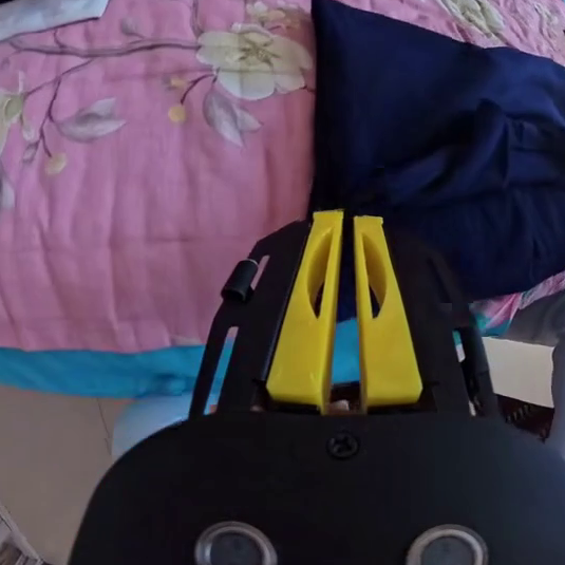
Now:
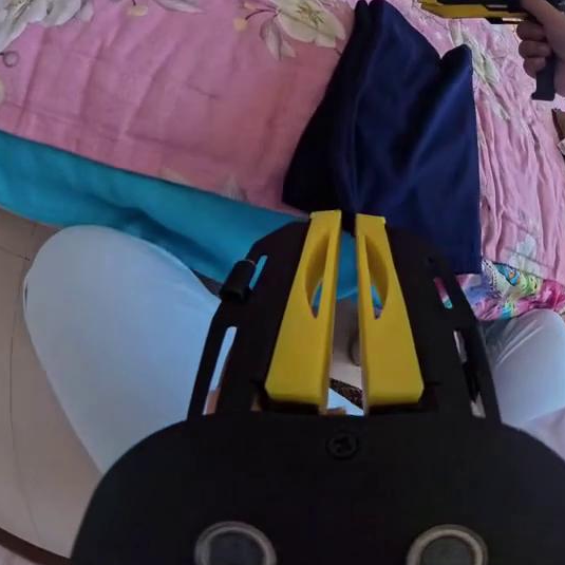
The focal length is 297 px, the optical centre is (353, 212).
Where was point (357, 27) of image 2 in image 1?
[320, 42]
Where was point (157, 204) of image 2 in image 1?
[186, 368]
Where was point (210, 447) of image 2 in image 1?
on the gripper
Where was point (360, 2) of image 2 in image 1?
out of view
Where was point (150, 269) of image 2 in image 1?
hidden
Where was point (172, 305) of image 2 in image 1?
hidden
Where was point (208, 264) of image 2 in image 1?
hidden
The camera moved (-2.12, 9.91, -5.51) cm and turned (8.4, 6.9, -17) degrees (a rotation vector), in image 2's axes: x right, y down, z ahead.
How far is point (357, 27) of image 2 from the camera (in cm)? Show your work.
Match in image 1: (320, 42)
Lens distortion: too large to triangulate
Estimated depth ≈ 31.4 cm
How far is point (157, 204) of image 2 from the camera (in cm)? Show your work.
Match in image 1: (186, 368)
Lens distortion: too large to triangulate
Estimated depth ≈ 19.9 cm
